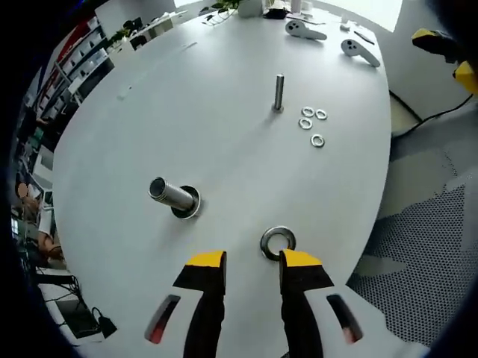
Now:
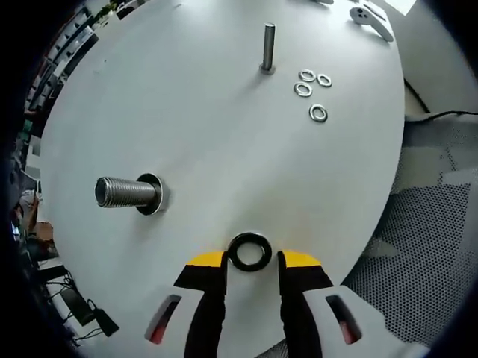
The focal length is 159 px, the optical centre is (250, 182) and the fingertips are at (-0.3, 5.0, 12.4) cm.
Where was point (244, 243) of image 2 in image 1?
[274, 235]
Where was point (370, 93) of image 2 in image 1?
[359, 120]
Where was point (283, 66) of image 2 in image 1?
[289, 106]
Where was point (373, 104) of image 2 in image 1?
[362, 128]
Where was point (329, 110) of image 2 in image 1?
[326, 137]
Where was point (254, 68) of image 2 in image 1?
[267, 108]
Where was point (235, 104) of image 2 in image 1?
[254, 136]
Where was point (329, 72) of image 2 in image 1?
[325, 107]
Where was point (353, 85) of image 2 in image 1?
[345, 115]
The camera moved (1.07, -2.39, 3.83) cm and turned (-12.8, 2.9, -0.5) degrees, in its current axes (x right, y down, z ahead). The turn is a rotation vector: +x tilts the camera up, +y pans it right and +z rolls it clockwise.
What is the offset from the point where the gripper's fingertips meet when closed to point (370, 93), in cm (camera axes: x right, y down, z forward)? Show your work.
In image 1: (359, 120)
Lens distortion: too large to triangulate
Depth: about 13.4 cm
Right of the camera: about 15.3 cm
Down from the camera: about -11.3 cm
From the fingertips = (right, down, depth) - fingertips = (15.3, -11.3, 13.4) - (-0.3, 5.0, 12.4) = (15.6, -16.3, 1.0) cm
Is that point where the fingertips would close? no
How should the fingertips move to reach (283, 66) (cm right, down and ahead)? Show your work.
In image 1: (289, 106)
Lens distortion: too large to triangulate
Depth: about 13.6 cm
Right of the camera: about 3.5 cm
Down from the camera: about -12.6 cm
From the fingertips = (right, down, depth) - fingertips = (3.5, -12.6, 13.6) - (-0.3, 5.0, 12.4) = (3.8, -17.6, 1.2) cm
Is that point where the fingertips would close? no
